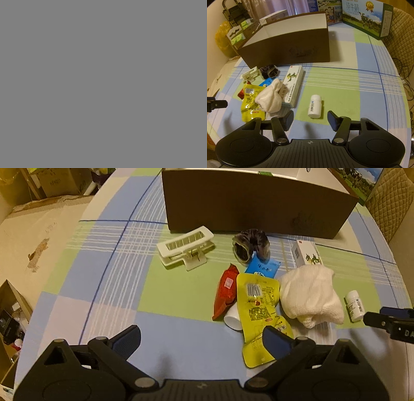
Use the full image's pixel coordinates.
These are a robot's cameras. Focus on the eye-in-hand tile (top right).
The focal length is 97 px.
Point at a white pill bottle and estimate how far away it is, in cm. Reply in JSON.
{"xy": [314, 106], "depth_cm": 19.9}
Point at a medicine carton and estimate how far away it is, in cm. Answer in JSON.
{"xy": [293, 85], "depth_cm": 24.3}
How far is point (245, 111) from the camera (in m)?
0.227
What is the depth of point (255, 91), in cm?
25.2
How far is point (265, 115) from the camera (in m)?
0.233
